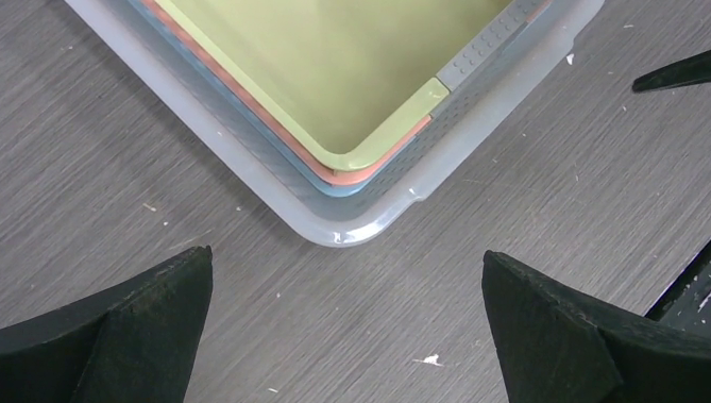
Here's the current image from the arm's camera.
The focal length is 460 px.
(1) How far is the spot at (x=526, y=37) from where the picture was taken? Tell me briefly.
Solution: It's roughly 10.8 inches from the lens.
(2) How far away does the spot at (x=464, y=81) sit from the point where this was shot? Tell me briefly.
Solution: It's 8.5 inches away.
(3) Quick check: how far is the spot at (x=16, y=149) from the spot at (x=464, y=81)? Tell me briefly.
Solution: 13.3 inches or so.
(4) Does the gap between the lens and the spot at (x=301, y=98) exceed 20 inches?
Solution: no
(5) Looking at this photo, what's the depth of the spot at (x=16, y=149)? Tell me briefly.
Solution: That's 13.6 inches.
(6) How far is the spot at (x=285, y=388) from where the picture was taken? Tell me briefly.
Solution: It's 13.3 inches away.
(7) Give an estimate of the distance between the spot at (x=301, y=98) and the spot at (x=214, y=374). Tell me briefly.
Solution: Close to 8.3 inches.
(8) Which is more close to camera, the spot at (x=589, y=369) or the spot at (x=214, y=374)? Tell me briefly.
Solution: The spot at (x=589, y=369) is nearer the lens.
